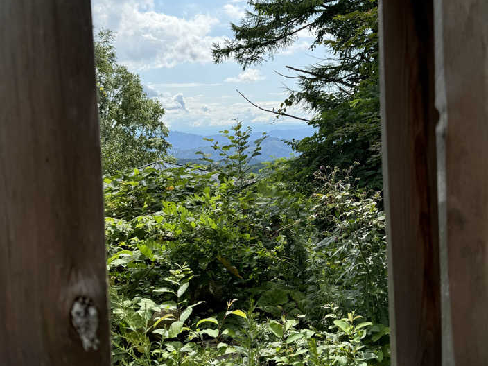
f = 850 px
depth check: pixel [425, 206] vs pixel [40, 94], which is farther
pixel [425, 206]
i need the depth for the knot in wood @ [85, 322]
approximately 68.0 cm
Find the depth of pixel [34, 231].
approximately 67.4 cm
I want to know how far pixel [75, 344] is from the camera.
approximately 67.9 cm
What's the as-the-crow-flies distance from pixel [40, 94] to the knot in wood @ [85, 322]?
approximately 18.5 cm
